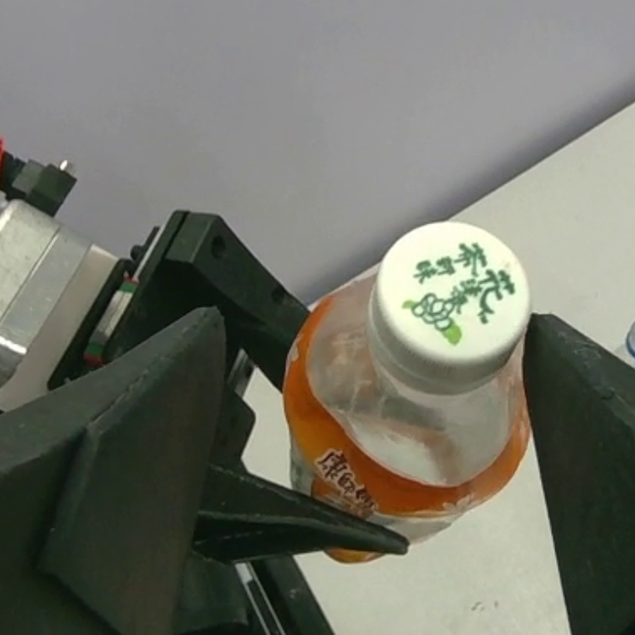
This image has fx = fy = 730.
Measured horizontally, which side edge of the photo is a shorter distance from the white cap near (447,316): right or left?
right

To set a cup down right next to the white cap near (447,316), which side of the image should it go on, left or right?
right

